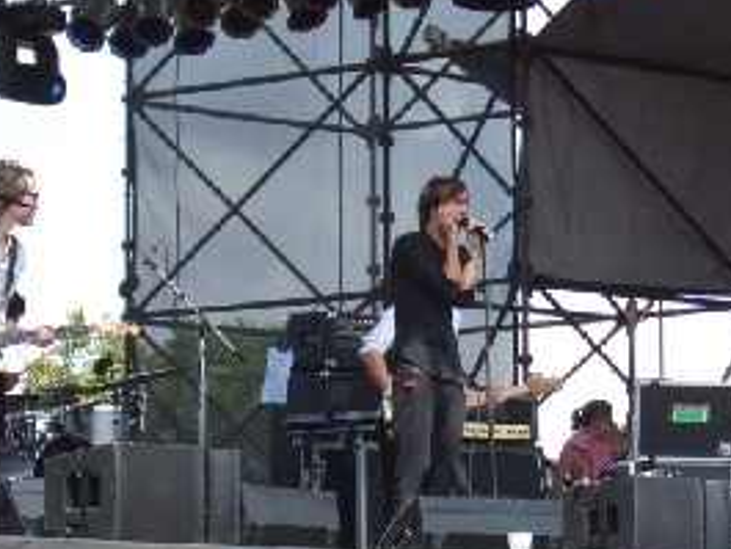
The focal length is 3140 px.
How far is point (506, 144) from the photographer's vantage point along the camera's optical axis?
23102 mm

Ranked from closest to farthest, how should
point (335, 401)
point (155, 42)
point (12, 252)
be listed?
point (12, 252) → point (335, 401) → point (155, 42)

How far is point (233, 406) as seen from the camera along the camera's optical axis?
2496 centimetres

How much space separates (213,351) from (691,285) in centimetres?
370

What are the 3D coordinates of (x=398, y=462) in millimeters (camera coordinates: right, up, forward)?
(141, -797, 13380)

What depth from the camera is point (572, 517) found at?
1298cm

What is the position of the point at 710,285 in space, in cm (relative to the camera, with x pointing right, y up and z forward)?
(265, -9, 2412)

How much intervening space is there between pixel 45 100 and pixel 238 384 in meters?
3.79

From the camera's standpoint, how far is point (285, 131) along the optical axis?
80.5 ft

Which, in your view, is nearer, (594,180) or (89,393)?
(89,393)

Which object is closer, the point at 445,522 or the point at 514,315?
the point at 445,522

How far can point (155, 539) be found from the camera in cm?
1145

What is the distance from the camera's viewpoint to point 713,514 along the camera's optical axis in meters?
12.9

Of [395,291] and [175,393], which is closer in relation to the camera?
[395,291]

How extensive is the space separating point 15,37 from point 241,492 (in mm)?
10369

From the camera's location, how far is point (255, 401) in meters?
24.8

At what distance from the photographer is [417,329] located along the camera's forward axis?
43.7ft

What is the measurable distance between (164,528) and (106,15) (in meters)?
10.6

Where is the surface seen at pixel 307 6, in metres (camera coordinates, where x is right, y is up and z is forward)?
(-0.39, 1.79, 20.97)

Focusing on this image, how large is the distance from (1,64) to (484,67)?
360cm

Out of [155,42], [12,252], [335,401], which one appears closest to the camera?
[12,252]

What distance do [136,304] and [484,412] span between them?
28.9 ft

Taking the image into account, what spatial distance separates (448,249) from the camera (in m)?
13.2
